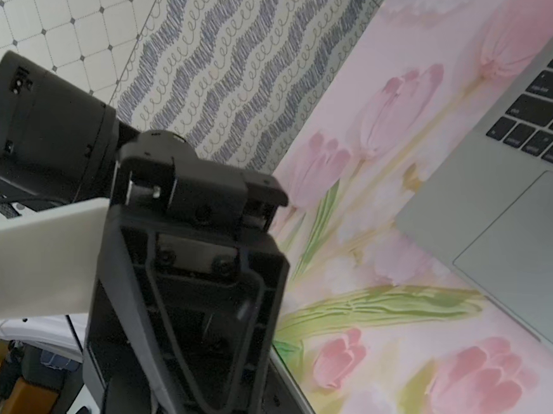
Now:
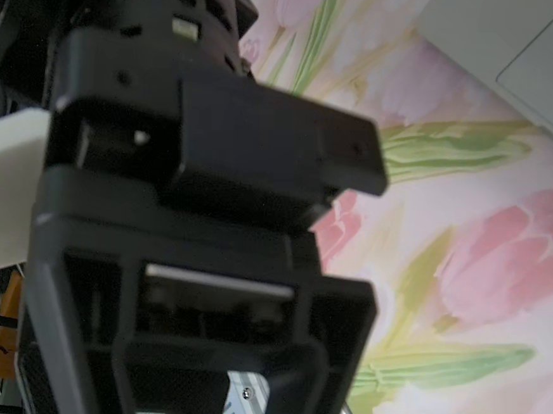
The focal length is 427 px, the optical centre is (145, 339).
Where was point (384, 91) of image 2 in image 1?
[375, 260]
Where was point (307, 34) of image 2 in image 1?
[314, 215]
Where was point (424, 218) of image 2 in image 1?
[413, 351]
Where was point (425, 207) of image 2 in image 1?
[413, 343]
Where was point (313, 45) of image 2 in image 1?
[320, 223]
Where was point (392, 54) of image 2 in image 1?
[379, 237]
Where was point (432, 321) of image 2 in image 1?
out of view
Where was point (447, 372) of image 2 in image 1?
out of view
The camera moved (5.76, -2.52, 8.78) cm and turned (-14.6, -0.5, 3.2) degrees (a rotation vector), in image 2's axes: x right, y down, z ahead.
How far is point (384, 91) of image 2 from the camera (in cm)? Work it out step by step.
Match in image 1: (375, 260)
Lens distortion: small, but non-square pixels can throw off triangulation
Depth ~ 32.2 cm
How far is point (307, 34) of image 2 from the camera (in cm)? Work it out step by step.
Match in image 1: (314, 215)
Lens distortion: small, but non-square pixels can throw off triangulation
Depth ~ 40.4 cm
